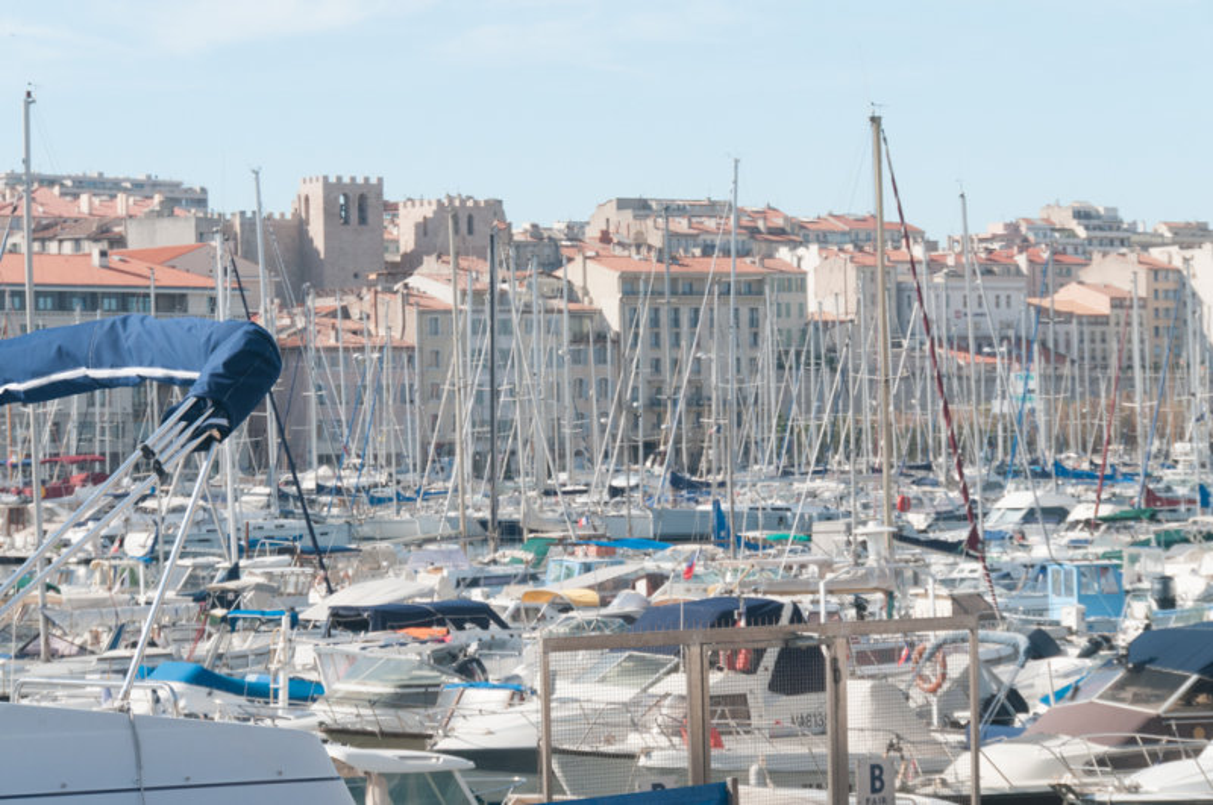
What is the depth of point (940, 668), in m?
26.109
